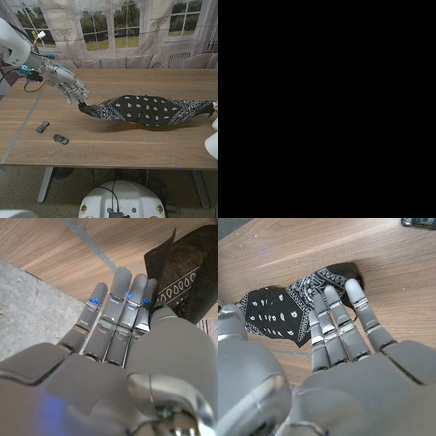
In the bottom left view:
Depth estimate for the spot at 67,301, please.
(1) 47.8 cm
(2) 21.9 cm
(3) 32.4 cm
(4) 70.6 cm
(1) 47.8 cm
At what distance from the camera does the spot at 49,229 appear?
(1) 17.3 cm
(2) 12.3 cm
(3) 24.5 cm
(3) 24.5 cm
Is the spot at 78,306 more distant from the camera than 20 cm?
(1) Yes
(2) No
(1) Yes
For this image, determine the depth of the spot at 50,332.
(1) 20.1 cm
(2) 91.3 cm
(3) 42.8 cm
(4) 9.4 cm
(3) 42.8 cm
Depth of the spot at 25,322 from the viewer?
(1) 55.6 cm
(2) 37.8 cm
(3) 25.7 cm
(2) 37.8 cm
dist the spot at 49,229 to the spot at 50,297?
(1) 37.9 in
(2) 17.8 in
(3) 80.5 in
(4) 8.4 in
(4) 8.4 in
